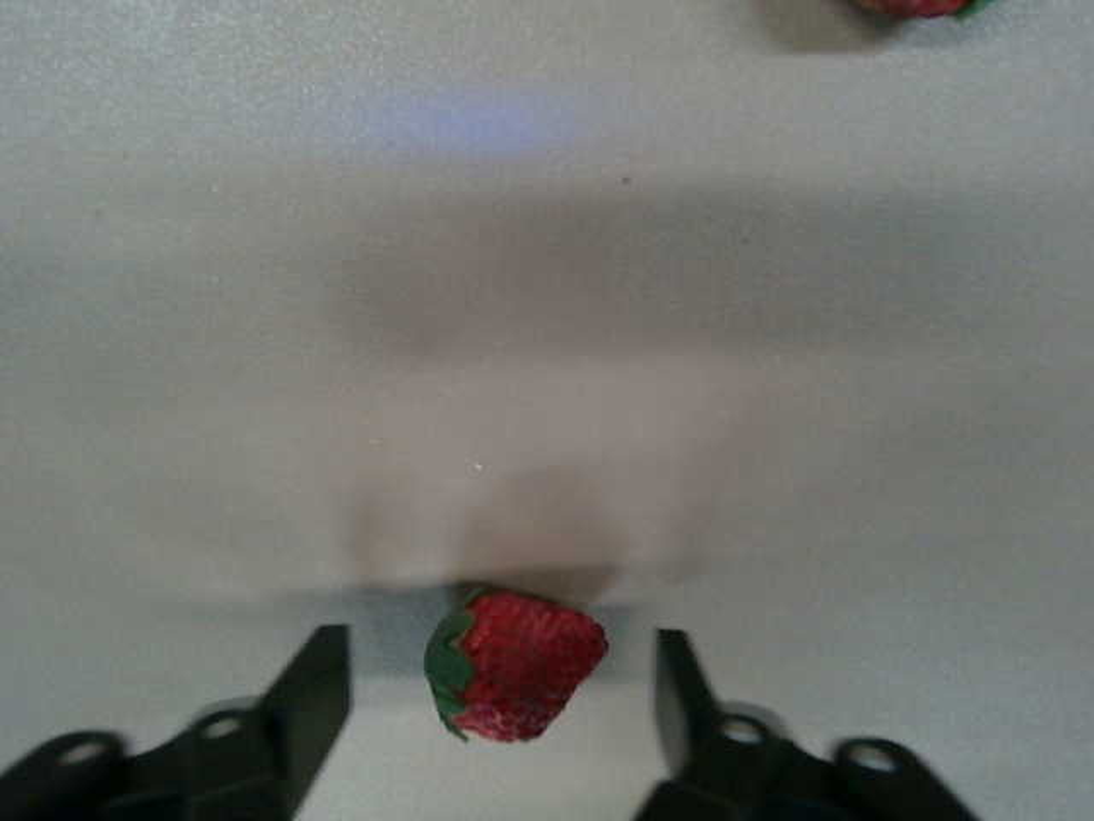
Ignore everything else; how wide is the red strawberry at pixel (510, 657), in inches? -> Close to 1.2in.
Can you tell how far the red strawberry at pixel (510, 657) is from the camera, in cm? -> Approximately 13.0cm.
